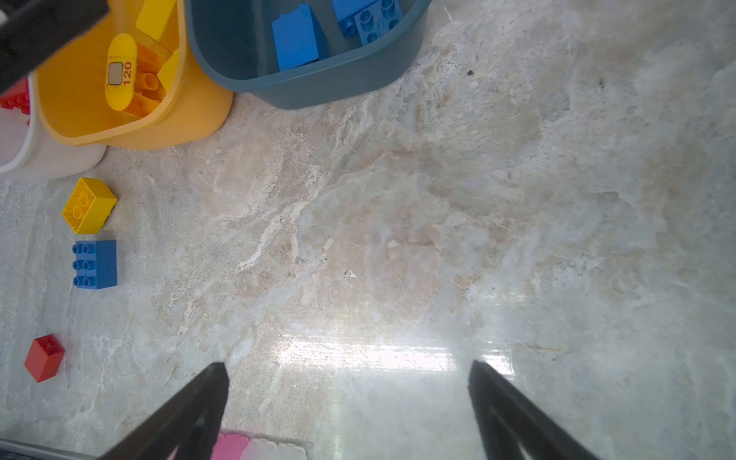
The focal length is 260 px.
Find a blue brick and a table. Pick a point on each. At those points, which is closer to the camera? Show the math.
Blue brick: pixel (95, 263), depth: about 27.0 cm
Table: pixel (438, 219), depth: about 19.3 cm
Compare the depths: 19.3 < 27.0
Closer: table
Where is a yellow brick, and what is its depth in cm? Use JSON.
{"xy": [89, 205], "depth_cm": 26.9}
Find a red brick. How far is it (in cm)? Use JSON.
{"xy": [44, 357], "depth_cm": 30.3}
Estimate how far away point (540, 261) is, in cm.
17.5
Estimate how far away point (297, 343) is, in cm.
22.7
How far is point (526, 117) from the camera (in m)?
0.18
